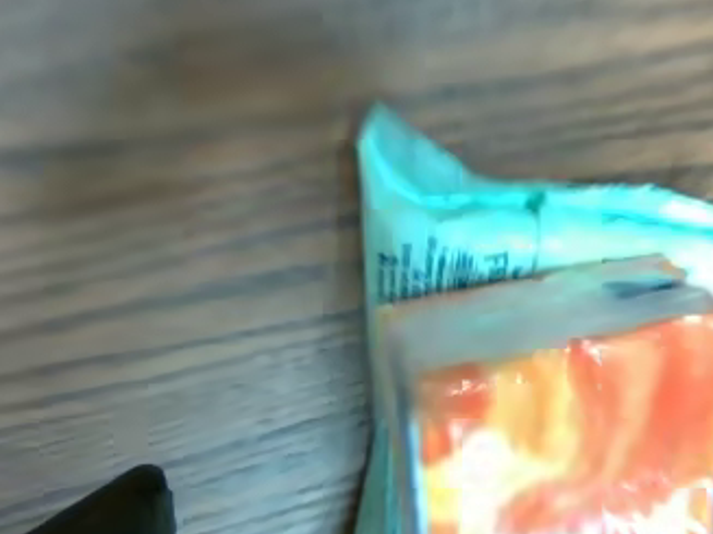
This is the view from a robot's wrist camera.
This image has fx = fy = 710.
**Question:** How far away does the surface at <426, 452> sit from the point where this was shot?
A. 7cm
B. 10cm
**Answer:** B

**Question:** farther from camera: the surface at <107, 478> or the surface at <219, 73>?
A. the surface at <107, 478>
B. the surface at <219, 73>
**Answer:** A

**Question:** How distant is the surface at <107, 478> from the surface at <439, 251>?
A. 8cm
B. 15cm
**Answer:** A

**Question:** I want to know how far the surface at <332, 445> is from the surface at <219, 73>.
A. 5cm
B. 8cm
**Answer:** B

